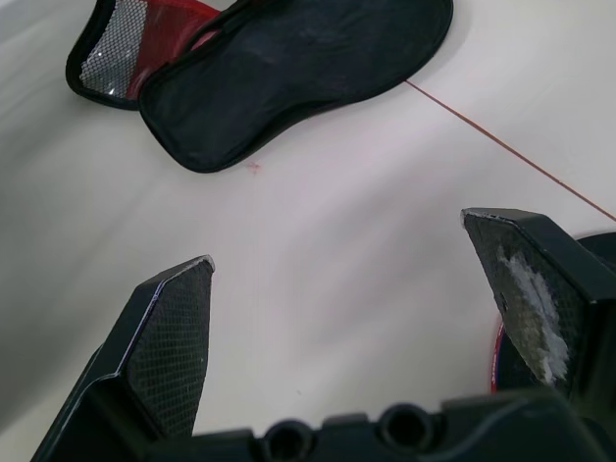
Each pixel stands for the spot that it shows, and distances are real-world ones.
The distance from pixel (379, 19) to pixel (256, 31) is 11 cm.
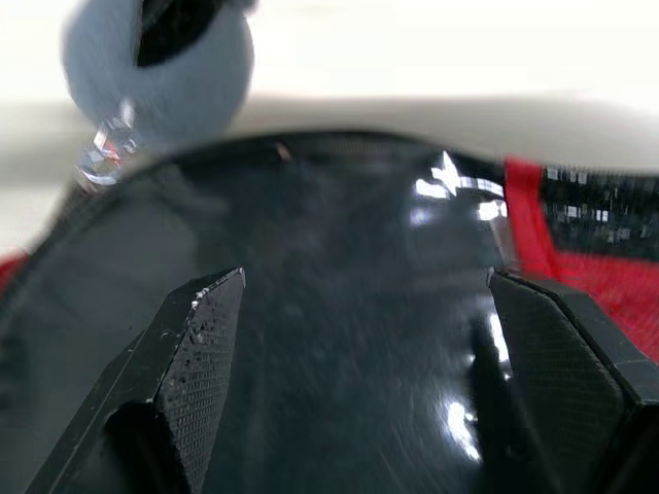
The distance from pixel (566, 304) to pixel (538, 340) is 1 cm.
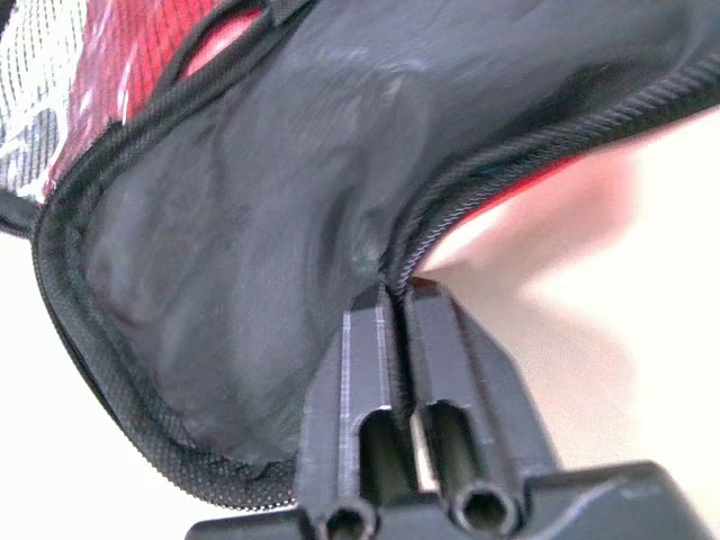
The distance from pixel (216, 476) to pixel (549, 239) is 10 cm.
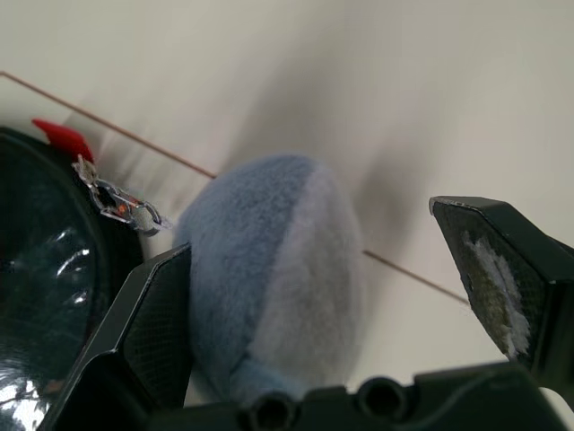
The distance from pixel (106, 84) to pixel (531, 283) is 19 cm.
